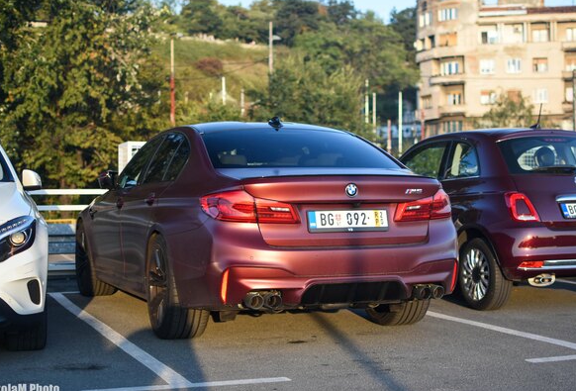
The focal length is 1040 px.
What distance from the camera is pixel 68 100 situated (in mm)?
37540

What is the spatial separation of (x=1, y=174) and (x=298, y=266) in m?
2.55

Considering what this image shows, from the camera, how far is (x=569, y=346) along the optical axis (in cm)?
709

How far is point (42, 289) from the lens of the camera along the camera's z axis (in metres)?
6.86

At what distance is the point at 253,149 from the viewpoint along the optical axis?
7.57 meters

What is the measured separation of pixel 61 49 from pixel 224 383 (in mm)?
32106

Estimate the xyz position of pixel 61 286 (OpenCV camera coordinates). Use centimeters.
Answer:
(-251, 101, 1155)

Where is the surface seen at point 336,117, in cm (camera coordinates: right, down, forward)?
(284, -463, 6160)

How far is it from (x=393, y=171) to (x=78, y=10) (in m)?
31.2

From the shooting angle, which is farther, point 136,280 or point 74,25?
point 74,25

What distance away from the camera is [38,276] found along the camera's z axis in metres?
6.78

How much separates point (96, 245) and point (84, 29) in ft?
93.8

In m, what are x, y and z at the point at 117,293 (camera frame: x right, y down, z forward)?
(-1.74, 1.00, 10.62)

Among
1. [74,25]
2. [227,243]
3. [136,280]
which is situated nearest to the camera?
[227,243]

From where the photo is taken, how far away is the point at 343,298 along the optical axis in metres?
6.88

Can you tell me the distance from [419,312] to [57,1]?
30659mm

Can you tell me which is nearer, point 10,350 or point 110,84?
point 10,350

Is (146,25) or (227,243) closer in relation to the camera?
(227,243)

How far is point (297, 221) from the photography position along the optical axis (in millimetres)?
6736

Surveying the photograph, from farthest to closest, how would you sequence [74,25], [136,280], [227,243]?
[74,25] > [136,280] > [227,243]

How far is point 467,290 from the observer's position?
376 inches

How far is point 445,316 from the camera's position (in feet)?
29.0

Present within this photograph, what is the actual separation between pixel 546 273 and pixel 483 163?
1216mm
